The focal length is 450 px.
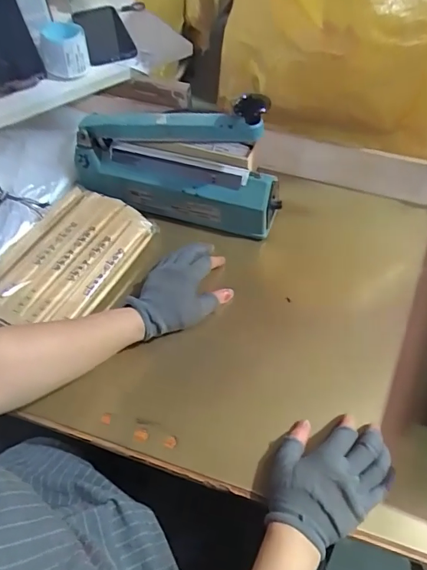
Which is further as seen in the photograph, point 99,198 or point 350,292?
point 350,292

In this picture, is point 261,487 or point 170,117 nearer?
point 261,487

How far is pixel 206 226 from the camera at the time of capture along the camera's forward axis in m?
0.678

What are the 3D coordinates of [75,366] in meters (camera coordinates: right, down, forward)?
(-0.141, 0.083, 0.458)

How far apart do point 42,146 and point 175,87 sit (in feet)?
0.757

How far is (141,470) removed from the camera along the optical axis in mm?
544

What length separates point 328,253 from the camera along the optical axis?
779 mm

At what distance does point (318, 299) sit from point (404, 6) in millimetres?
484

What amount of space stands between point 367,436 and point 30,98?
65.8 cm

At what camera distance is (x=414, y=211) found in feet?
2.263

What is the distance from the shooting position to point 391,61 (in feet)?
1.811

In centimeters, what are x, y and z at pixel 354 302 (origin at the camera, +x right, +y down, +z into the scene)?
(26.6, 3.2, 83.3)

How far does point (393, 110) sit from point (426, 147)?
0.092 metres

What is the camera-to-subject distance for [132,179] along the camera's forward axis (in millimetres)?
653

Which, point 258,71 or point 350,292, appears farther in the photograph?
point 350,292

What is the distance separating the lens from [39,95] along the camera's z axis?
2.261 ft

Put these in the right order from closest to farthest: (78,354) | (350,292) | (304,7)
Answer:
(78,354), (304,7), (350,292)

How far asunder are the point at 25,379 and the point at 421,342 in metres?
0.468

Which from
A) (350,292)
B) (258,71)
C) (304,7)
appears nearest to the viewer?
(304,7)

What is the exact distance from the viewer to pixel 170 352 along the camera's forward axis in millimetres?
573

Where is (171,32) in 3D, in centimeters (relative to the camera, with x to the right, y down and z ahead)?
(-7.0, -42.8, 78.2)

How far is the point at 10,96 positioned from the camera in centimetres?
67.9

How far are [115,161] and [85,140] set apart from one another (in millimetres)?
47
